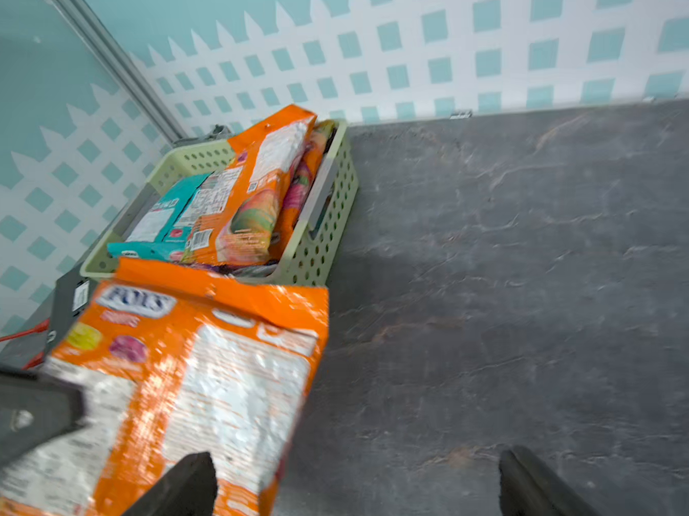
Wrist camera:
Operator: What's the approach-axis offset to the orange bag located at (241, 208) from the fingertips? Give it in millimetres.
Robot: approx. 264 mm
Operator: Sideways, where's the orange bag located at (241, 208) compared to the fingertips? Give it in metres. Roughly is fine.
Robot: left by 0.11 m
